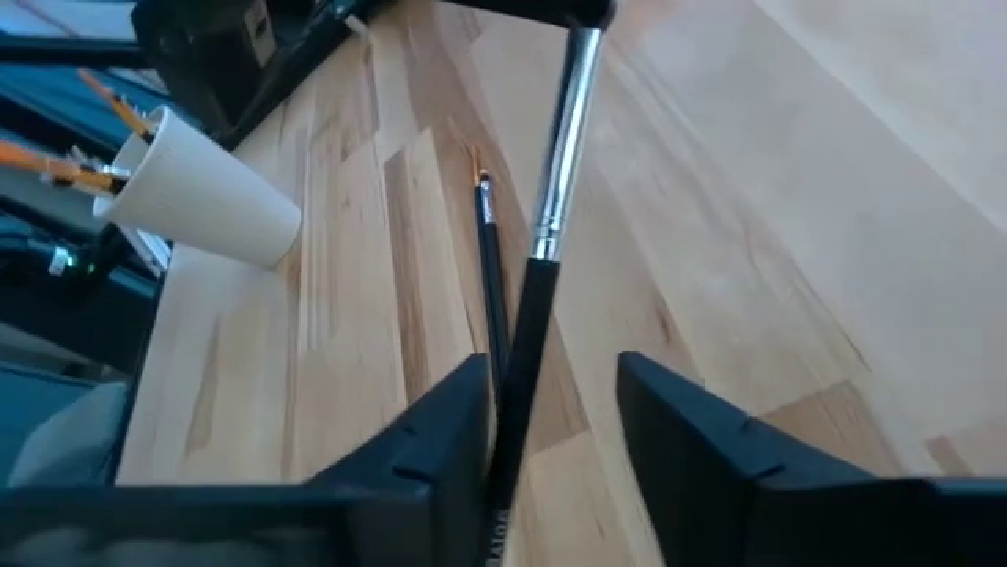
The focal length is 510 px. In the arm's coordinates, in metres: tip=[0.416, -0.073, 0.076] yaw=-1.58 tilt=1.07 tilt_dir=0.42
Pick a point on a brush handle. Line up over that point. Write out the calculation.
Brush handle: pixel (520, 385)
Where the gripper would land: (563, 370)
Offset right in the image ≈ 0.000 m
Offset up in the image ≈ -0.008 m
Image right, in the arm's axes = (cos(yaw), sin(yaw)) = (cos(-1.58), sin(-1.58)) = (-0.009, -1.000)
Image up, in the arm's axes = (-sin(yaw), cos(yaw)) = (1.000, -0.009)
Move = offset right × image right + offset up × image up = 0.000 × (-0.009, -1.000) + (-0.008) × (1.000, -0.009) = (-0.008, 0.000) m
New position = tip + move = (0.416, -0.073) + (-0.008, 0.000) = (0.408, -0.073) m
Length of the move = √((-0.008)² + 0.000²) = 0.008 m
Lined up already (within 0.02 m)? 0.008 < 0.02, so yes
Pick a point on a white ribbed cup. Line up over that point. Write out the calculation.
White ribbed cup: pixel (194, 197)
Where the gripper would land: (563, 370)
Offset right in the image ≈ -0.261 m
Offset up in the image ≈ 0.179 m
Image right, in the arm's axes = (cos(yaw), sin(yaw)) = (cos(-1.58), sin(-1.58)) = (-0.009, -1.000)
Image up, in the arm's axes = (-sin(yaw), cos(yaw)) = (1.000, -0.009)
Move = offset right × image right + offset up × image up = -0.261 × (-0.009, -1.000) + 0.179 × (1.000, -0.009) = (0.181, 0.259) m
New position = tip + move = (0.416, -0.073) + (0.181, 0.259) = (0.597, 0.186) m
Length of the move = √(0.181² + 0.259²) = 0.316 m
Lined up already (within 0.02 m)? 0.316 ≥ 0.02, so no
